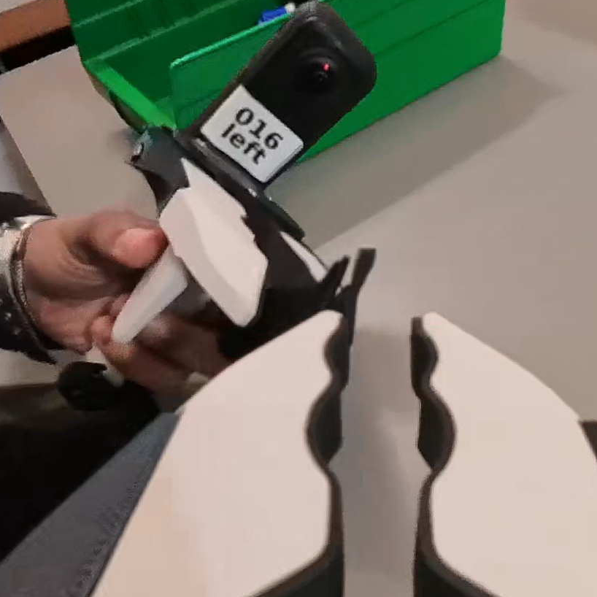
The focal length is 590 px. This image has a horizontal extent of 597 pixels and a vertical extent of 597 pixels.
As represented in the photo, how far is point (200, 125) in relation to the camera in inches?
11.71

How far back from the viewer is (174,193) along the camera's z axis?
0.20 m

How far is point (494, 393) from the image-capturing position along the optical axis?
0.10 metres

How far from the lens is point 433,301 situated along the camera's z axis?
0.32m

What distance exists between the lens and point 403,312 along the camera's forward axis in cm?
32.2

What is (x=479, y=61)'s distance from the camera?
48.3 cm

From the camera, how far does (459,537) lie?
0.07 m

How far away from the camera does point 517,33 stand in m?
0.51

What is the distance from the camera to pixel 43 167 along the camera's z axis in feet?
1.76
